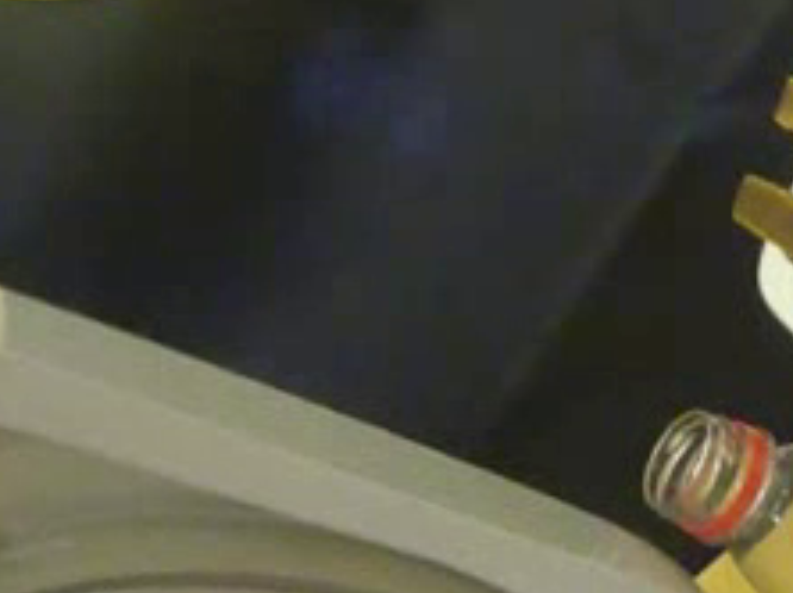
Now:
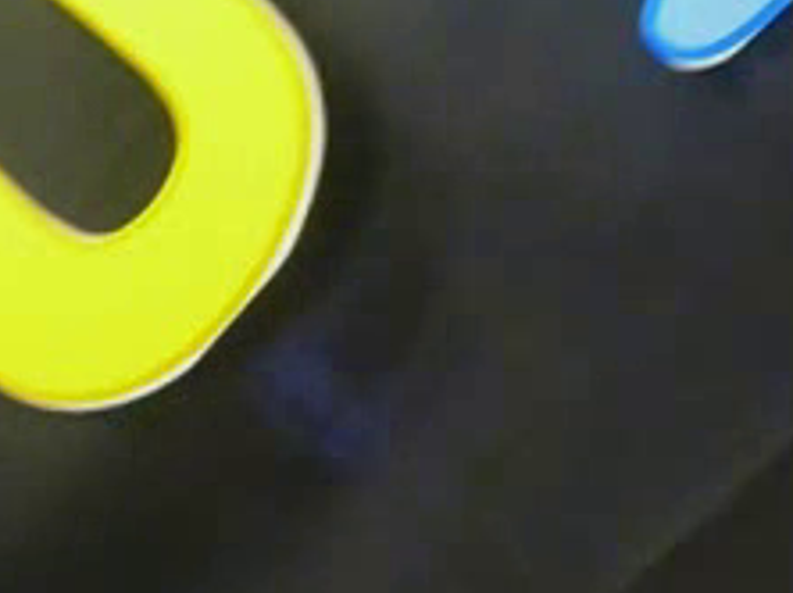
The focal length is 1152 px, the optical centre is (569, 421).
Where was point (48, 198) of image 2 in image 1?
out of view
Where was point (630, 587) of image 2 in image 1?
[779, 19]
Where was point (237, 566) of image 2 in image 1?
[333, 129]
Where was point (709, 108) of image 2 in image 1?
out of view
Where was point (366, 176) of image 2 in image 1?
out of view
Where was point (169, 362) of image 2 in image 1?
out of view
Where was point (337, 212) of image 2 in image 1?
out of view
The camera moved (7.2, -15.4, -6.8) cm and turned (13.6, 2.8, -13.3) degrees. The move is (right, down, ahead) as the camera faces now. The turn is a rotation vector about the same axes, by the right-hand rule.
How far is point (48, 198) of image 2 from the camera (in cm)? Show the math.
Match in image 1: out of view, so can't triangulate
Depth by eye ≈ 56.2 cm
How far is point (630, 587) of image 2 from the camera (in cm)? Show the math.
Match in image 1: (779, 19)
Lens distortion: too large to triangulate
Depth by eye ≈ 61.5 cm
